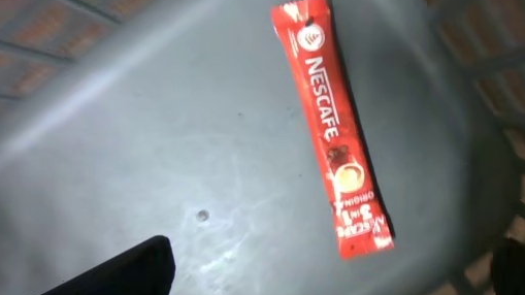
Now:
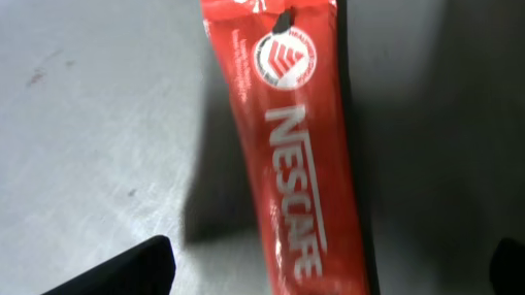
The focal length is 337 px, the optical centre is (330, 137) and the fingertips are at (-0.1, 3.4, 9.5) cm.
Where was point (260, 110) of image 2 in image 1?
[303, 60]
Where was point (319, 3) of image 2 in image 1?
[322, 13]
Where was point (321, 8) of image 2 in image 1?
[323, 15]
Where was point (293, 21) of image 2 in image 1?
[313, 21]
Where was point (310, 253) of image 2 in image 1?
[332, 125]
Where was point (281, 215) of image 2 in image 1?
[317, 106]
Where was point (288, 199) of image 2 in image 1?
[319, 98]
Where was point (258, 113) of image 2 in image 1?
[302, 61]
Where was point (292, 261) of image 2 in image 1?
[323, 129]
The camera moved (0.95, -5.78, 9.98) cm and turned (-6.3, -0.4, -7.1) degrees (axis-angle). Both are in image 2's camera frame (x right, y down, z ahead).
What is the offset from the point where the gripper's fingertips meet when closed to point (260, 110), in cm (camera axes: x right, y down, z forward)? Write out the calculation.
Match in image 1: (303, 60)
Lens distortion: small
With the camera's turn undone = (303, 60) rotated by (6.3, 0.4, 7.1) degrees = (317, 17)
Disparity in y = 17 - 110 = -93 px
Pixels from centre = 17 - 137 = -120 px
Depth = (focal length * move down - pixels from centre * move ahead) / disparity = (337 * (-5.78) - (-120) * 9.98) / (-93) = (-1947.86 - (-1197.6)) / (-93) = -750.26 / (-93) = 8.1 cm
Right of the camera = (x - centre x) * depth / focal length = (260 - 330) * 8.1 / 337 = -1.7 cm
Down from the camera = (y - centre y) * depth / focal length = (110 - 137) * 8.1 / 337 = -0.6 cm
From the fingertips = (right, down, depth) - fingertips = (-1.7, -0.6, 8.1) - (-0.1, 3.4, 9.5) = (-1.6, -4.0, -1.4) cm
Would closing now pinch that exact spot? no
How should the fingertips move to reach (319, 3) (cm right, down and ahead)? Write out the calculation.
Match in image 1: (322, 13)
Lens distortion: small
With the camera's turn undone = (322, 13) rotated by (6.3, 0.4, 7.1) degrees = (343, -31)
Disparity in y = -31 - 3 = -34 px
Pixels from centre = -31 - 137 = -168 px
Depth = (focal length * move down - pixels from centre * move ahead) / disparity = (337 * (-5.78) - (-168) * 9.98) / (-34) = (-1947.86 - (-1676.64)) / (-34) = -271.22 / (-34) = 8.0 cm
Right of the camera = (x - centre x) * depth / focal length = (319 - 330) * 8.0 / 337 = -0.3 cm
Down from the camera = (y - centre y) * depth / focal length = (3 - 137) * 8.0 / 337 = -3.2 cm
From the fingertips = (right, down, depth) - fingertips = (-0.3, -3.2, 8.0) - (-0.1, 3.4, 9.5) = (-0.2, -6.6, -1.5) cm
Would closing now pinch that exact spot? no
